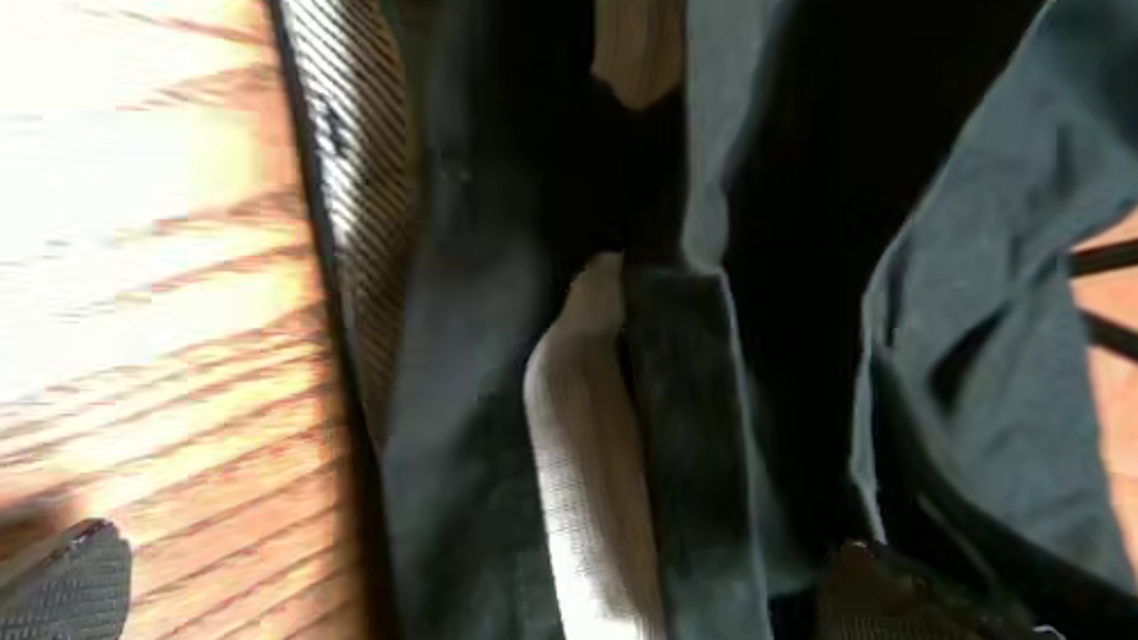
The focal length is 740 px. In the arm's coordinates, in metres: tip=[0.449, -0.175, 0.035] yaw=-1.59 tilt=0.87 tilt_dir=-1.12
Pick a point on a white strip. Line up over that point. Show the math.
White strip: at (589, 469)
Where the gripper would land: (285, 479)
Error right in the image ~ 0.043 m
Error up in the image ~ 0.000 m
Image right, in the arm's axes = (cos(yaw), sin(yaw)) = (cos(-1.59), sin(-1.59)) = (-0.019, -1.000)
Image up, in the arm's axes = (-sin(yaw), cos(yaw)) = (1.000, -0.019)
Move = error right * image right + error up * image up = 0.043 * (-0.019, -1.000) + 0.000 * (1.000, -0.019) = (-0.001, -0.043) m
Target = tip + move = (0.449, -0.175) + (-0.001, -0.043) = (0.448, -0.218) m
Length of the move = sqrt((-0.001)**2 + (-0.043)**2) = 0.043 m
Lined up before the move (within 0.02 m)? 0.043 >= 0.02, so no
